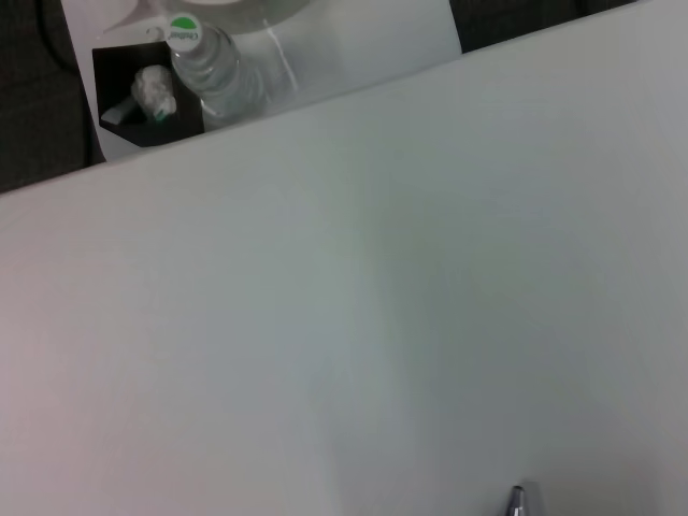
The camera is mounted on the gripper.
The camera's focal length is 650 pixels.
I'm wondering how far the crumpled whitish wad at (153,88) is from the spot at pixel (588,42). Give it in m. 0.530 meters.
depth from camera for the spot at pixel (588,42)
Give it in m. 0.184 meters.
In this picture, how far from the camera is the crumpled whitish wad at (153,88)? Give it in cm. 64.1 centimeters.
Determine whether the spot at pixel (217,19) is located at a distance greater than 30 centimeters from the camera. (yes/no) Yes.
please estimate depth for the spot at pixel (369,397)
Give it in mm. 188 millimeters.
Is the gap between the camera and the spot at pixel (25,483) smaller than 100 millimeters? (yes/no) No.
